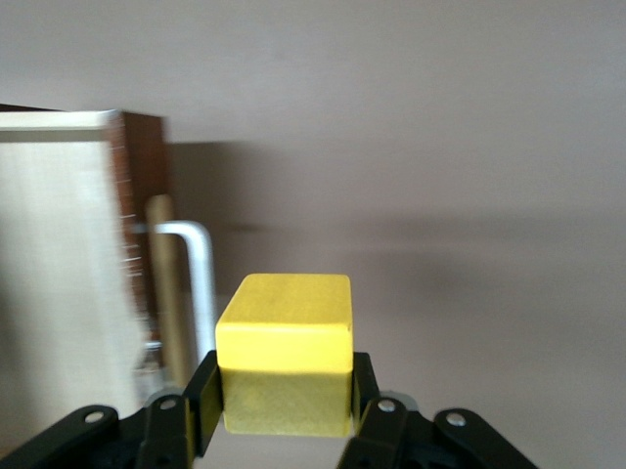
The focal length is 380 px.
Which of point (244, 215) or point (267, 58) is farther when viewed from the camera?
point (244, 215)

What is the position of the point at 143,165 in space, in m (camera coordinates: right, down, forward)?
(-0.118, -0.048, 0.258)

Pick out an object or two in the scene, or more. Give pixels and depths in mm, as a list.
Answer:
- drawer (60, 294): 330 mm

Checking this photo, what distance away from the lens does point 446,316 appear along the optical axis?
433mm

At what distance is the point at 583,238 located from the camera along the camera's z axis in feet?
1.309

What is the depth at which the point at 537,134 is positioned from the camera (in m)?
0.378

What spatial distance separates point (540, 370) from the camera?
0.439 m

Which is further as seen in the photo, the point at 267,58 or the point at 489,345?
the point at 489,345

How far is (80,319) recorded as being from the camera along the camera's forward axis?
1.102ft

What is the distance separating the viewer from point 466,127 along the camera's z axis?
38.3 centimetres

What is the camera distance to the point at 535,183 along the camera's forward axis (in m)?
0.390

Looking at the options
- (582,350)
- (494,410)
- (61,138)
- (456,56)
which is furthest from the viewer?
(494,410)

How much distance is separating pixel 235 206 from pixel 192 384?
0.309 metres

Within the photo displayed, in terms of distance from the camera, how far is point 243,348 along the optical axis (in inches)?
5.33

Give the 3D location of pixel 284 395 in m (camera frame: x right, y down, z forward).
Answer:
(-0.012, 0.059, 0.139)

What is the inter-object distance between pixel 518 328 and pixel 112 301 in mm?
425

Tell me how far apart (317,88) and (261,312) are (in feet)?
0.995

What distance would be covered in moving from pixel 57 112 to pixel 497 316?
0.451m
